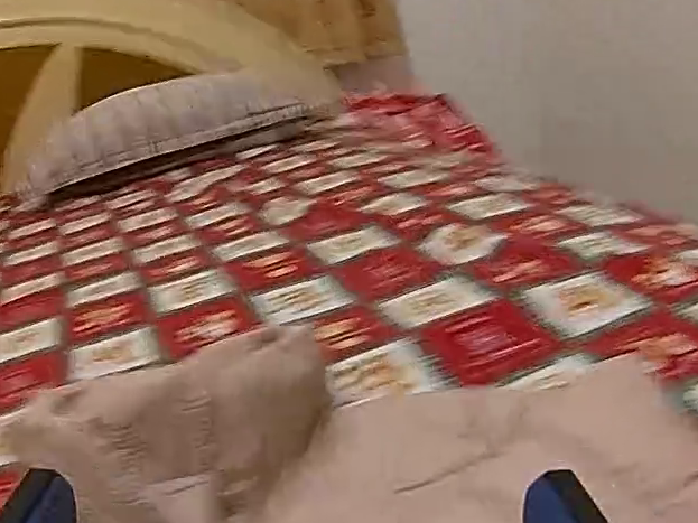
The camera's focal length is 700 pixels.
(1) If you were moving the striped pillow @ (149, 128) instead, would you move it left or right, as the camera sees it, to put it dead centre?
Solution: right
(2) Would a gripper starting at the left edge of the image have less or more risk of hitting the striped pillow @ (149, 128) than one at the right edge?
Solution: more
